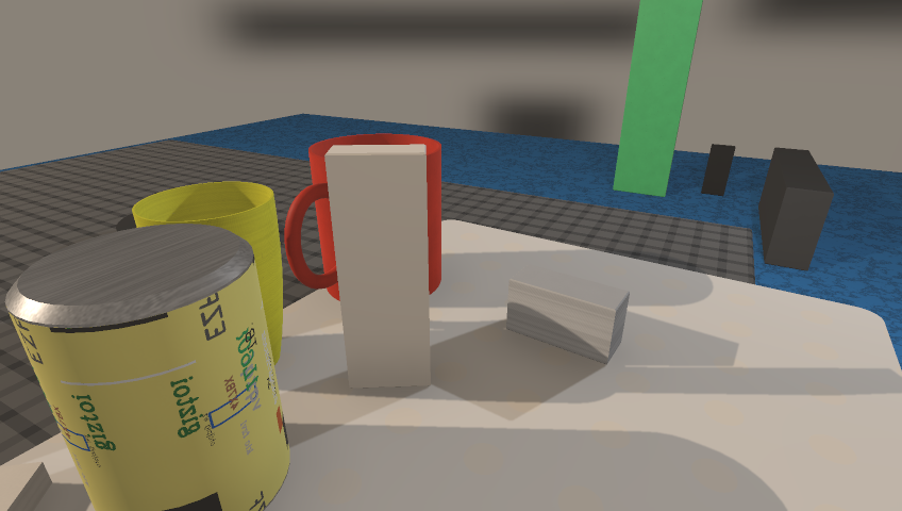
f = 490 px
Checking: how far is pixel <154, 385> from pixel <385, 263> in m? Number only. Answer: 0.114
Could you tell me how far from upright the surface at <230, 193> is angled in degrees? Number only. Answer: 0
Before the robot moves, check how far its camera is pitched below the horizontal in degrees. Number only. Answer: 25
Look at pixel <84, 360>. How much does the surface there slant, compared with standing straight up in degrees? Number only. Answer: 0
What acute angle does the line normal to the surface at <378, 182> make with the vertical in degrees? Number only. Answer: 90
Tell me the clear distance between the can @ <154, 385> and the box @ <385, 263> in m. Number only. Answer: 0.044
